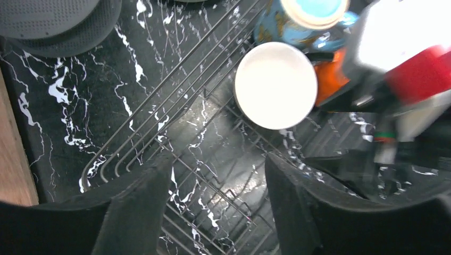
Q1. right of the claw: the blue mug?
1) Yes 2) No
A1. 1

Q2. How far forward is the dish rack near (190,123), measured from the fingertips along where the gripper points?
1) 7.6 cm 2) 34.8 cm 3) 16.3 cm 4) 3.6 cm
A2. 3

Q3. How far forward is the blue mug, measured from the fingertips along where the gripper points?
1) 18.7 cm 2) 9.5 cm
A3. 1

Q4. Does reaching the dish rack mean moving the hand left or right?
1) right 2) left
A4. 2

